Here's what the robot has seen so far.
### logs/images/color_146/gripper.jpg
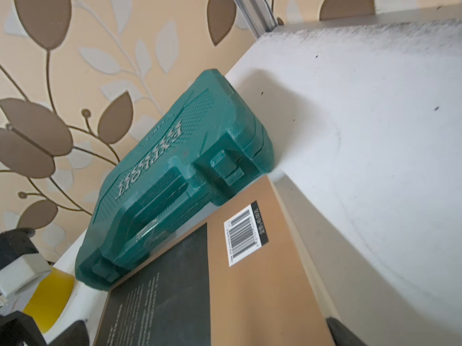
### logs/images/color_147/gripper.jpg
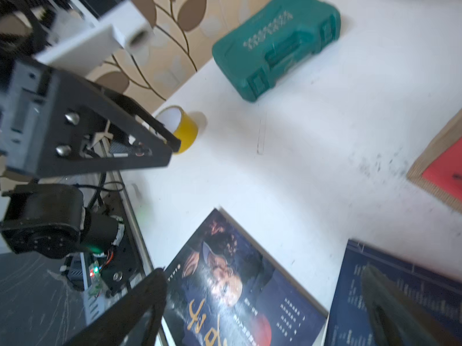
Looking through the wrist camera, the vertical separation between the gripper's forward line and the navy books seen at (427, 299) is four inches down.
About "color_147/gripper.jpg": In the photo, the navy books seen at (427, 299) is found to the right of the gripper.
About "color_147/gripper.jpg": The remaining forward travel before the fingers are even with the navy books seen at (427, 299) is two inches.
